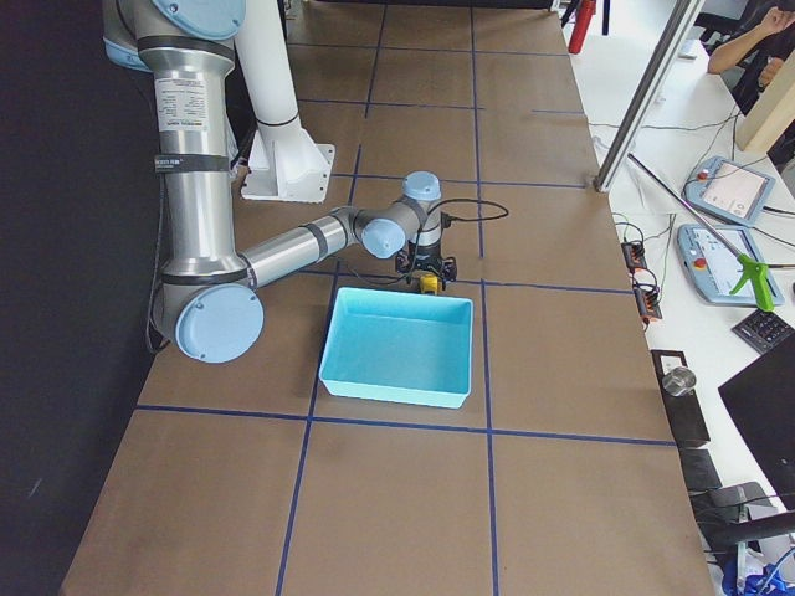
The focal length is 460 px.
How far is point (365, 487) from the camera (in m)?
0.94
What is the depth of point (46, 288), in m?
0.85
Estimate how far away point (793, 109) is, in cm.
158.0
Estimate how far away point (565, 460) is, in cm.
97.3
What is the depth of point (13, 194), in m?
0.75
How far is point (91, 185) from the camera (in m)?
0.95
